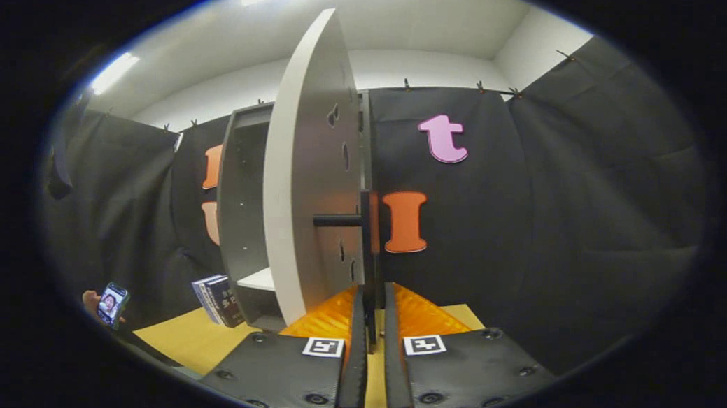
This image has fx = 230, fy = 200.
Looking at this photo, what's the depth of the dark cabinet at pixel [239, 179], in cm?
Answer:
62.9 cm
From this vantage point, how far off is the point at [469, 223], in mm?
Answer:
911 mm
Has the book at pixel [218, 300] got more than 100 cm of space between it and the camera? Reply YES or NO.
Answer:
NO
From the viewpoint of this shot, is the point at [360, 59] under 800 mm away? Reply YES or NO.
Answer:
NO
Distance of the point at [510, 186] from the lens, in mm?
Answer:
891 mm
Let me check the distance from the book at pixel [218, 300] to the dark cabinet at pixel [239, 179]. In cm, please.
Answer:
52.1 cm
